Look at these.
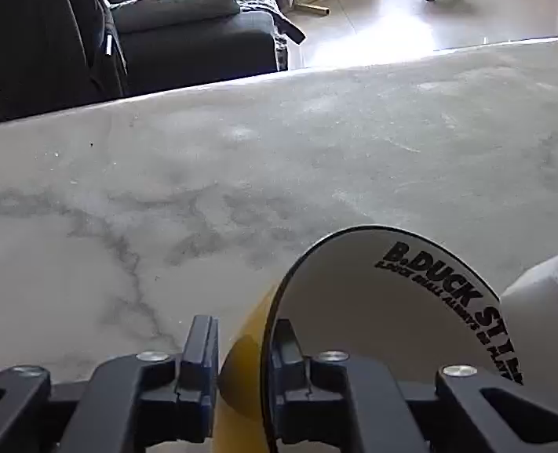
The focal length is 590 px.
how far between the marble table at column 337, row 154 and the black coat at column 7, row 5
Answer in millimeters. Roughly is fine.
751
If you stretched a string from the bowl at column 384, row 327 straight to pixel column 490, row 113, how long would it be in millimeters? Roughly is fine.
279
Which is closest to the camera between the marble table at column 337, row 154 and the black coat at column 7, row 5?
marble table
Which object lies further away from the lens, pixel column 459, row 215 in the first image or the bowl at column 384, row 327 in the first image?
pixel column 459, row 215 in the first image
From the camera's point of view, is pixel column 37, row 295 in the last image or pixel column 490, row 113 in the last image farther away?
pixel column 490, row 113 in the last image
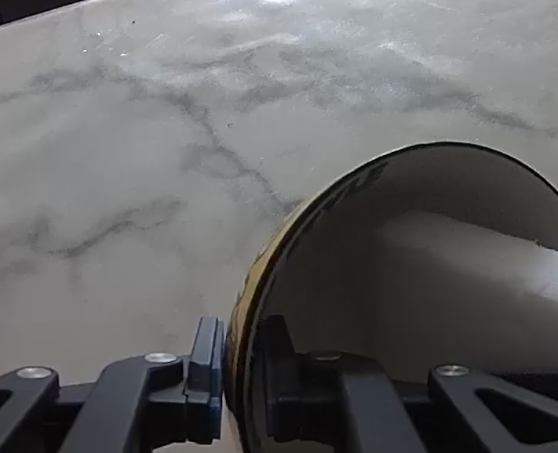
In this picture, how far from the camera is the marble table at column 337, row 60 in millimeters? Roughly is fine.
358
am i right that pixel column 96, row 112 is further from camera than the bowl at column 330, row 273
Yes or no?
Yes
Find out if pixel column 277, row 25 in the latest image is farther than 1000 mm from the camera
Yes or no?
No
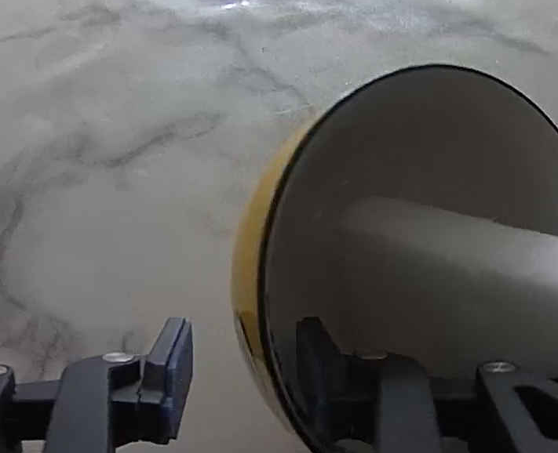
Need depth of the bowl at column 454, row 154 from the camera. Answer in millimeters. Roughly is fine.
149
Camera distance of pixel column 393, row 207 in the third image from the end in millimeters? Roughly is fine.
336
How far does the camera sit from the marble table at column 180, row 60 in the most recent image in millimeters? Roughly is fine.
343
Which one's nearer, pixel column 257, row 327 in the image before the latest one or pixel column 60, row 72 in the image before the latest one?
pixel column 257, row 327 in the image before the latest one
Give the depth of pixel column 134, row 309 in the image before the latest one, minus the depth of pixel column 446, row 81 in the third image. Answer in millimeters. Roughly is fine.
110
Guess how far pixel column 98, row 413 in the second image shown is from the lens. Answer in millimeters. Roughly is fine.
82
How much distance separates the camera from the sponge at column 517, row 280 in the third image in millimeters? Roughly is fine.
121
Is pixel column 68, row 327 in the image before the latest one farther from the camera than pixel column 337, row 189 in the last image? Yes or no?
Yes
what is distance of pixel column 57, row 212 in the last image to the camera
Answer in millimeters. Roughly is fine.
276
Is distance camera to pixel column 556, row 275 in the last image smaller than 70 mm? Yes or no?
No
